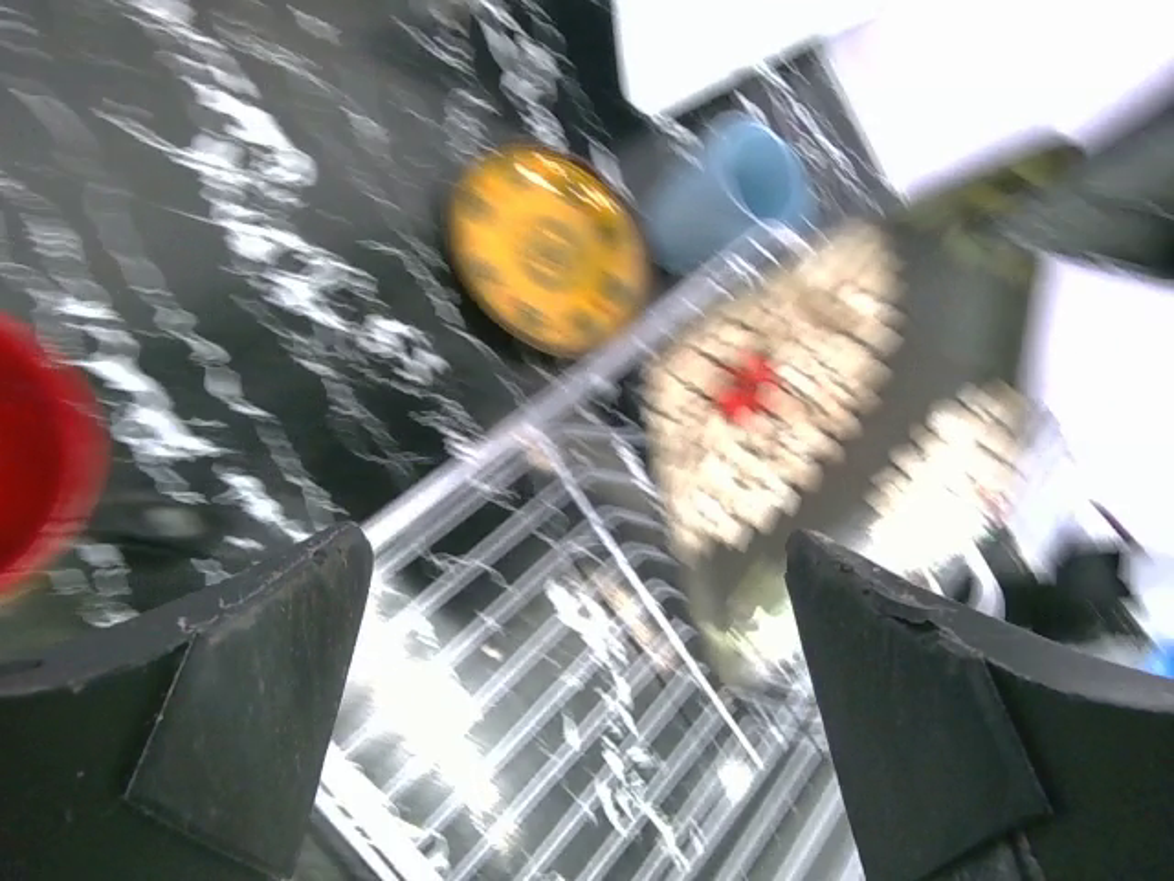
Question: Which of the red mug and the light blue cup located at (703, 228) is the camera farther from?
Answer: The light blue cup

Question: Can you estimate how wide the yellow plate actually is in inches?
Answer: 5.8 inches

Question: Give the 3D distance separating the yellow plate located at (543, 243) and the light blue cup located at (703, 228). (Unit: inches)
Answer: 4.3 inches

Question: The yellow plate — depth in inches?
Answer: 19.2 inches

